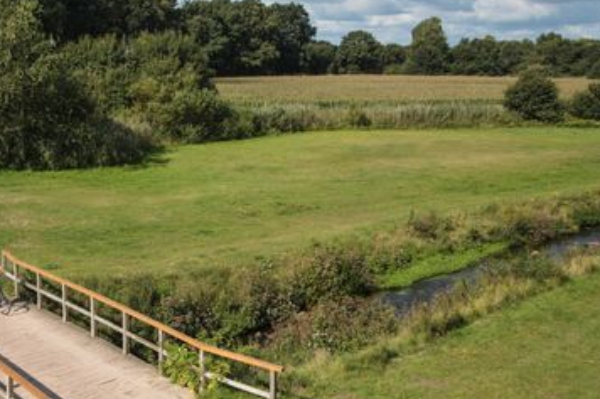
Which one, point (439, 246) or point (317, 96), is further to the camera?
point (317, 96)

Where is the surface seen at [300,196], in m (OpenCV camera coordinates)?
(0.01, -0.18, 35.87)

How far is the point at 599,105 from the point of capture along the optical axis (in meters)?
72.1

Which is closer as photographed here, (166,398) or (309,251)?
(166,398)

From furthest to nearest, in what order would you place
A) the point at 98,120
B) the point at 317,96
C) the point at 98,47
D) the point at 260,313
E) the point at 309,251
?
the point at 317,96 > the point at 98,47 > the point at 98,120 > the point at 309,251 > the point at 260,313

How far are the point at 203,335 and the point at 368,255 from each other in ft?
29.3

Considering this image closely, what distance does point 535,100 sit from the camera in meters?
70.5

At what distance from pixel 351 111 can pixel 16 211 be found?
4018 cm

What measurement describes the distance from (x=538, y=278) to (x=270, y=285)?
8819 millimetres

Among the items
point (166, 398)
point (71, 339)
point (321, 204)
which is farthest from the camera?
point (321, 204)

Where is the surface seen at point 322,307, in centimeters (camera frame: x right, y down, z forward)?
(66, 328, 2118)

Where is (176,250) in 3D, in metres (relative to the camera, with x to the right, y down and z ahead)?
(-4.61, 1.88, 25.29)

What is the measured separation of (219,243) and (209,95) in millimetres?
30596

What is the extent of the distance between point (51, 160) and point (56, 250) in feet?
57.2

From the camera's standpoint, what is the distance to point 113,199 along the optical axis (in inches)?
1324

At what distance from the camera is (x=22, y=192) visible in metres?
34.0

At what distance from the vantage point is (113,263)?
916 inches

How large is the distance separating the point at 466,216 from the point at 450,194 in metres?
5.76

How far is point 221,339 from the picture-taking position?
19.1 meters

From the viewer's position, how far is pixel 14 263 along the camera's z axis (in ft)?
63.4

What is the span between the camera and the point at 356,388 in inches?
586

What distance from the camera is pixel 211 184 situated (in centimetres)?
3802

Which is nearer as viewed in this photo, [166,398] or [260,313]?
[166,398]
